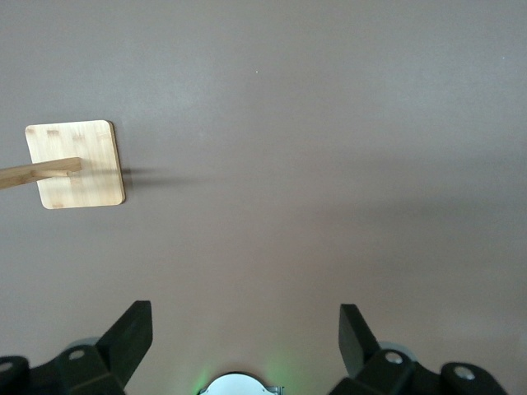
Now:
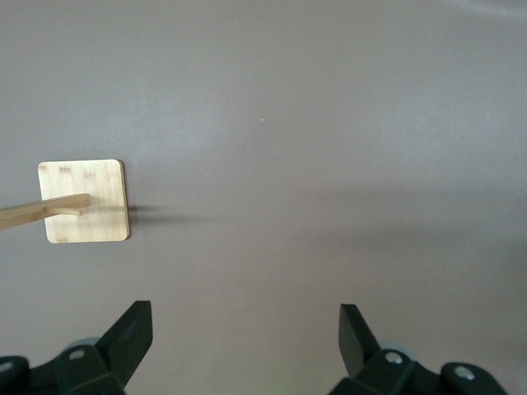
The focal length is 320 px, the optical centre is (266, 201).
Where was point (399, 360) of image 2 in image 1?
on the gripper
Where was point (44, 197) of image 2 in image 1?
[34, 162]
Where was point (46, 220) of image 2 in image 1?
[38, 185]
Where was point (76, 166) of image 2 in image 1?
[65, 129]
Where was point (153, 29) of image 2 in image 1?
out of view
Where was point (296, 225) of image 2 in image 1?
[296, 183]
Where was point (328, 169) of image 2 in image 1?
[328, 124]
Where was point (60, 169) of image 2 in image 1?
[48, 132]
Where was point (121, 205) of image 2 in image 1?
[114, 168]
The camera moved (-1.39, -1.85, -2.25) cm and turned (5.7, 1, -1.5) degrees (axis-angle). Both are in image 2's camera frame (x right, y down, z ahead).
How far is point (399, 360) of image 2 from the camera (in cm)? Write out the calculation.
Match in image 1: it moves with the camera, so can't triangulate
Estimated depth ≈ 10.3 cm
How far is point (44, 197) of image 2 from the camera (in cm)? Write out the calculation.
Match in image 1: (34, 162)
Lens distortion: small
Corrected for the turn = (34, 162) rotated by (-5.7, -1, 1.5) degrees = (28, 188)
Parallax in x = 28 − 44 = -16 px
Pixels from centre = 28 − 266 = -238 px
Depth = (focal length × move right − pixels from centre × move ahead) / parallax = (320 × (-1.39) − (-238) × (-2.25)) / (-16) = (-444.8 − 535.5) / (-16) = -980.3 / (-16) = 61.3 cm
